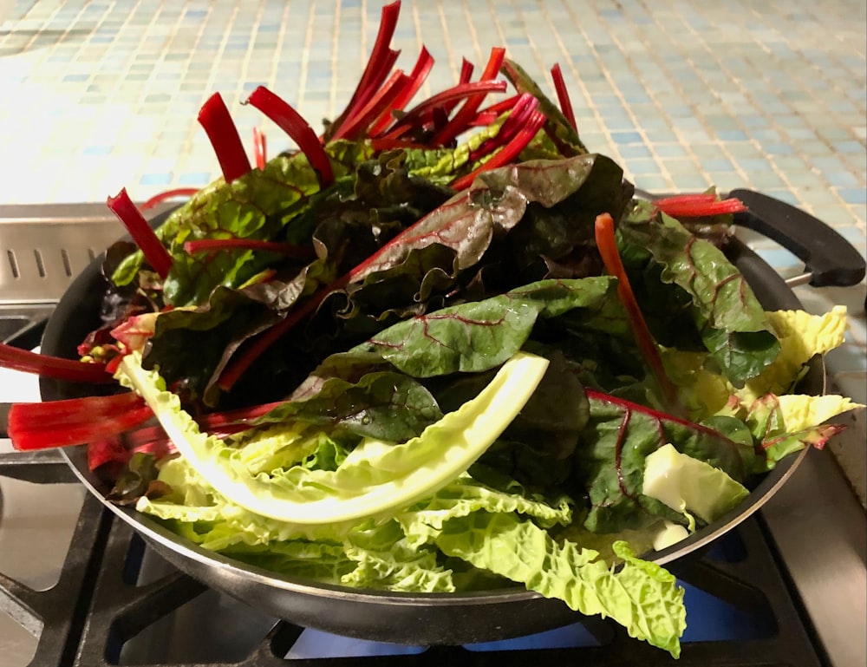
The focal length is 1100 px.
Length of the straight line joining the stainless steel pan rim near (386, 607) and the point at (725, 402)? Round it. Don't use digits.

Twenty centimetres.

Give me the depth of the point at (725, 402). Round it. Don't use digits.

Fifty centimetres.

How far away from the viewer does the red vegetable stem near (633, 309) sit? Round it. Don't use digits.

Forty-eight centimetres.

